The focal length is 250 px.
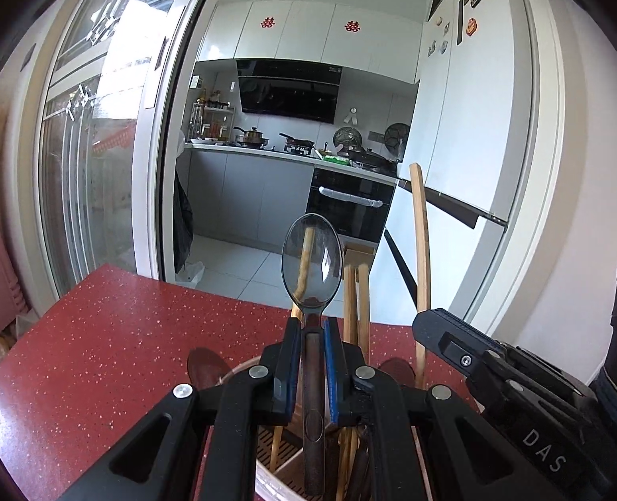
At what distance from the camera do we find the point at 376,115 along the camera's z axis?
1.864m

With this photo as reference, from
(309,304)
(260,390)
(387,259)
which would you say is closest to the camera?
(260,390)

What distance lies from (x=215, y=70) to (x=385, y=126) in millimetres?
1672

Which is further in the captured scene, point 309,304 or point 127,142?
point 127,142

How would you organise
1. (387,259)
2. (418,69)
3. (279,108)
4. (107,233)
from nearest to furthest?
1. (107,233)
2. (387,259)
3. (418,69)
4. (279,108)

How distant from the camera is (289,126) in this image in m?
1.979

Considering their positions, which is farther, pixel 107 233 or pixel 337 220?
pixel 337 220

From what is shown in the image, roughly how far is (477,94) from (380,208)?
1.262m

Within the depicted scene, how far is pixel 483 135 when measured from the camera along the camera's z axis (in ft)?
1.331

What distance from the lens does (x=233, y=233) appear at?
73.91 inches

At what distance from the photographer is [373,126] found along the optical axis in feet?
6.253

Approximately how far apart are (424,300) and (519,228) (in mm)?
322

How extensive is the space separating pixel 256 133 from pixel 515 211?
190.0 centimetres

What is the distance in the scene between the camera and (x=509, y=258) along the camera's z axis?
29.6 cm

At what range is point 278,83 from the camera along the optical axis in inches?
67.89

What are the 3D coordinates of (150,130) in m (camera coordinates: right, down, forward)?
(-0.266, -0.207, 0.317)

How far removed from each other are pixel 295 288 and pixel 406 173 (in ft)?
3.582

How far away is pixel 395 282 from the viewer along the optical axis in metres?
0.881

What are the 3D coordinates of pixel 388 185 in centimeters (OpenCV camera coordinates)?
(55.2, -45.4, 161.3)

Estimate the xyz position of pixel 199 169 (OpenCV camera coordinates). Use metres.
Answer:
(-0.850, -0.639, 1.720)

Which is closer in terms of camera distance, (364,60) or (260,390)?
(260,390)

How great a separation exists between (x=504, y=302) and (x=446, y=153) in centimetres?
50.4

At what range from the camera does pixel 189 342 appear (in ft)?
0.999
